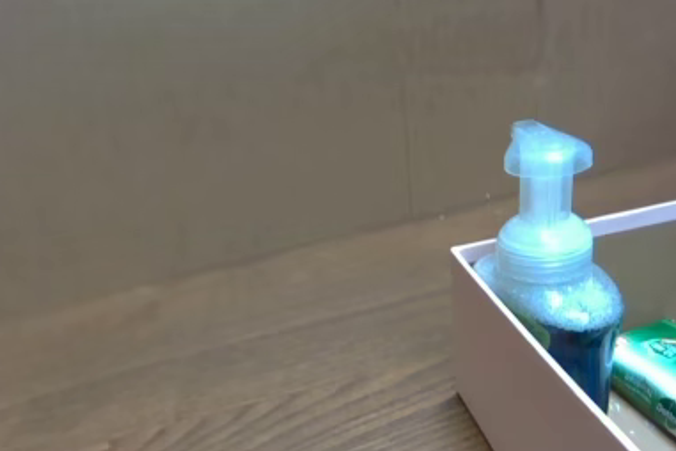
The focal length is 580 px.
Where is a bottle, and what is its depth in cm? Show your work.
Position in the image: (540, 274)
Opposite edges: (485, 281), (591, 259)
Size in the image = √((591 - 485)² + (281 - 259)²) = 108 px
Physical size ≈ 5.0 cm
Distance = focal length · physical size / size in the image = 580 · 5.0 / 108 = 26.9 cm
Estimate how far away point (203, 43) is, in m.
0.513
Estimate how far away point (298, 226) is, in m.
0.610
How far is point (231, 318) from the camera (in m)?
0.514
